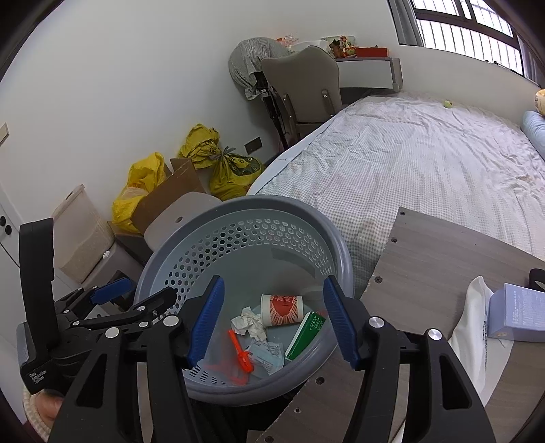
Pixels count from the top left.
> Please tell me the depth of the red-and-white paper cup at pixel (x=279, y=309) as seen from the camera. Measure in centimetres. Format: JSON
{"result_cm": 37.8}
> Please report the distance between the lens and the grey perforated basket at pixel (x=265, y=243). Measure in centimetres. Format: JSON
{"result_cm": 34.7}
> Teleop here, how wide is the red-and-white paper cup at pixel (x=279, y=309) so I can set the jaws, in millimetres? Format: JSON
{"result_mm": 80}
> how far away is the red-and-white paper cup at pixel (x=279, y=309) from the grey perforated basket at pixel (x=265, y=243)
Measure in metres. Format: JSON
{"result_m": 0.133}
